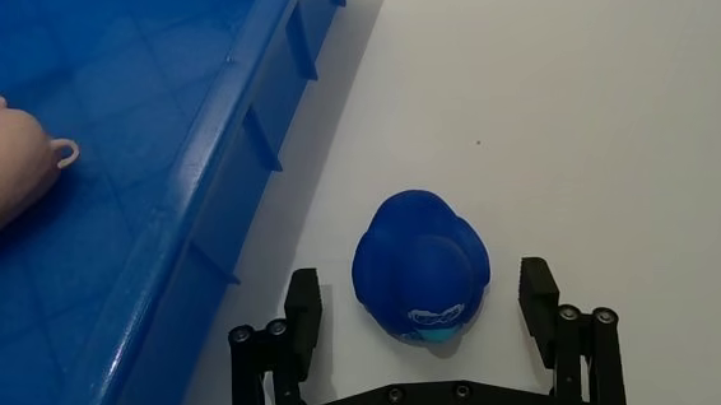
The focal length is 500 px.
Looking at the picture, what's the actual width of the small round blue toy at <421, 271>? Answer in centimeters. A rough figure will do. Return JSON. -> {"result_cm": 5}
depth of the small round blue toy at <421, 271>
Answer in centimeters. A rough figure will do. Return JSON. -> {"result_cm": 15}
